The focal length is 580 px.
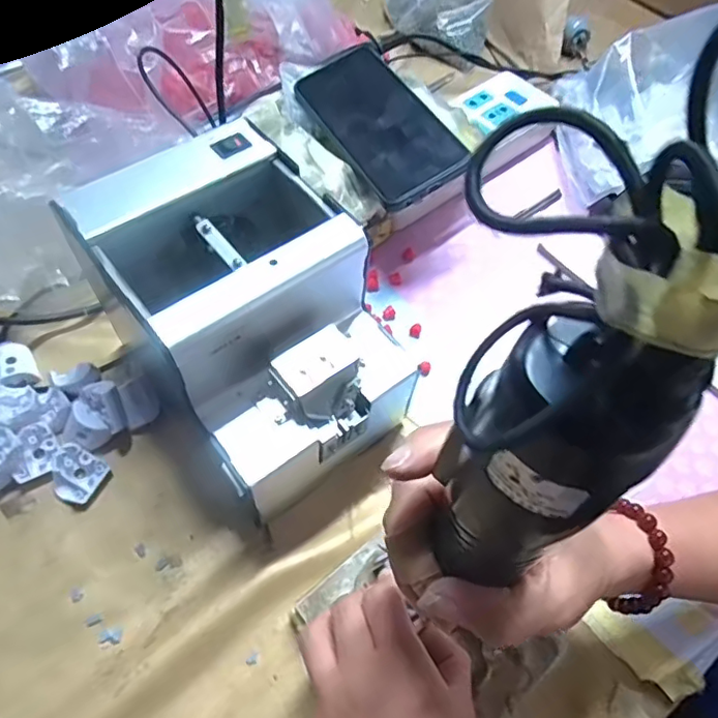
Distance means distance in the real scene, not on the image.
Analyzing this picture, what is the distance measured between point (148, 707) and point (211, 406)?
165 millimetres

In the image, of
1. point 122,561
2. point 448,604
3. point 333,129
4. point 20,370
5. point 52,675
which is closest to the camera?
point 448,604

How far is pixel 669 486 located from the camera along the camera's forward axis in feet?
1.317

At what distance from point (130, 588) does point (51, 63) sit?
460 mm

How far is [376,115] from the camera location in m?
0.482

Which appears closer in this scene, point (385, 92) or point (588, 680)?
point (588, 680)

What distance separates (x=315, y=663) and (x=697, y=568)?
18.1 cm

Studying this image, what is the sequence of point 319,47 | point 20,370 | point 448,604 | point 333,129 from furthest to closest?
point 319,47 > point 333,129 > point 20,370 > point 448,604

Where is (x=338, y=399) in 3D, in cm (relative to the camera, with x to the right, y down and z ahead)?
(-1.1, 2.3, 33.0)

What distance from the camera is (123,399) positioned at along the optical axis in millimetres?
395

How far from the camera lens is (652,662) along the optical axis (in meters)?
0.340

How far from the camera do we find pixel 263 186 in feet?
1.171

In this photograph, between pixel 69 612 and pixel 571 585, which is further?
pixel 69 612

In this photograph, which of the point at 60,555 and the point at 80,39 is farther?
the point at 80,39

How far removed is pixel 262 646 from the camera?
1.113ft

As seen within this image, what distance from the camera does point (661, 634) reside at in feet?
1.155

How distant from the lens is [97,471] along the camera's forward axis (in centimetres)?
38.4

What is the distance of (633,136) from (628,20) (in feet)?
1.392

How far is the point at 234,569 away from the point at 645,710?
24.9cm

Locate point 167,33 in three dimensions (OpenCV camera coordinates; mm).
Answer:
(-173, -293, 525)

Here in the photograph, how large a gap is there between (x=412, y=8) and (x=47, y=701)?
788mm

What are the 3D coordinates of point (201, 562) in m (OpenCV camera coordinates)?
(-0.097, 0.126, 0.360)

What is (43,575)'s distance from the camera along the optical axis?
1.154ft
